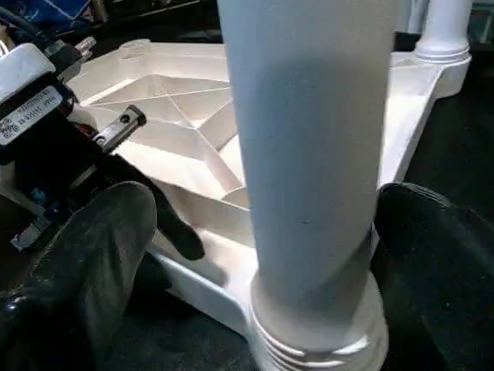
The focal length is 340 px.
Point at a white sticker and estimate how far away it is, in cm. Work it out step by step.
Location: (20, 118)
Endpoints: (19, 107), (32, 125)
Size in the image = sqrt((32 - 19)^2 + (125 - 107)^2) = 22 px
Real size ≈ 1.1 cm
Depth = focal length * real size / size in the image = 340 * 1.1 / 22 = 17.0 cm
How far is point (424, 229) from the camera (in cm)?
7.7
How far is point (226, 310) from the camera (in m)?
0.180
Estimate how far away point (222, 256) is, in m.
0.238
